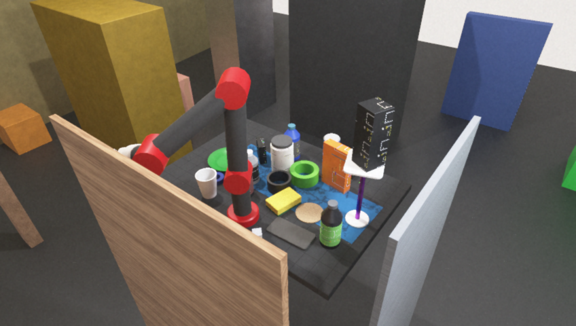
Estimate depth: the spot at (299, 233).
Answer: That's 1.21 metres.
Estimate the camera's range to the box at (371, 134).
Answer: It's roughly 0.99 metres from the lens.
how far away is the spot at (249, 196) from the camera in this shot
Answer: Estimated at 1.21 metres.
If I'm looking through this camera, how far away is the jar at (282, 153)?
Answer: About 1.38 metres.
